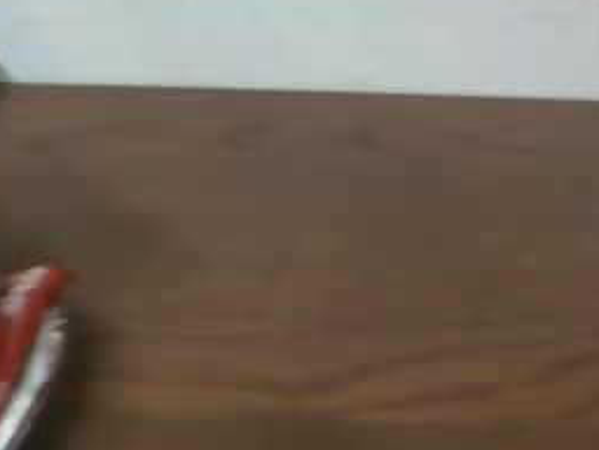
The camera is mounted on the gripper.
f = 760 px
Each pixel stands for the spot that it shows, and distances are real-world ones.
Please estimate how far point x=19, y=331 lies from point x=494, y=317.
23.7 cm
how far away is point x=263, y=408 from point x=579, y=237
23.5 cm
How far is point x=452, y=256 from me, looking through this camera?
43.6 cm
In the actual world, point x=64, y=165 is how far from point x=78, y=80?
13.2 cm
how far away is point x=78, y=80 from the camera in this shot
59.5 cm
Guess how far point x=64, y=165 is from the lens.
49.0 cm
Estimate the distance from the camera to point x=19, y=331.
25.8 cm
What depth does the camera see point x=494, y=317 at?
39.3 cm
